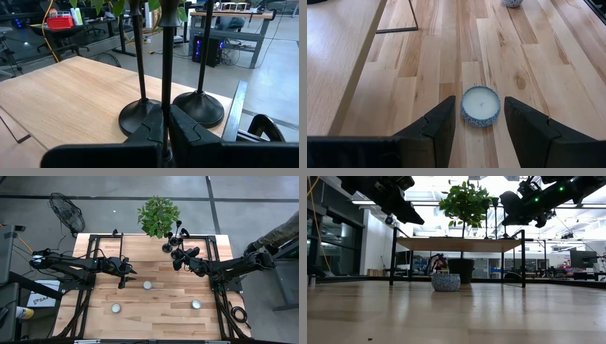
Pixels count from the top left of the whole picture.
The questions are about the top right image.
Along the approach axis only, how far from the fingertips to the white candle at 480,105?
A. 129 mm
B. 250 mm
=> A
